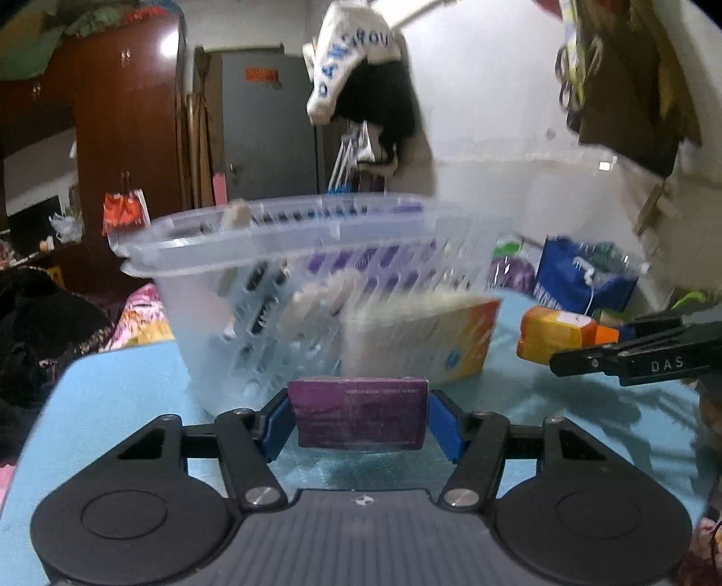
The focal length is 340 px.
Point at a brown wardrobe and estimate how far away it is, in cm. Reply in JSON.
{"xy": [122, 113], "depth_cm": 146.8}
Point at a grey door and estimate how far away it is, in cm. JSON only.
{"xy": [266, 131], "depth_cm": 221.9}
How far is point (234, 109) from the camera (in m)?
2.033
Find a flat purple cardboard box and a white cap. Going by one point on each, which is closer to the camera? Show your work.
Flat purple cardboard box: at (359, 413), depth ≈ 13.5 cm
White cap: at (348, 59), depth ≈ 94.9 cm
Comparison: 13.5 < 94.9
Closer to the camera: flat purple cardboard box
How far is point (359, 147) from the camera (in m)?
1.433
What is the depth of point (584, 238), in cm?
71.7
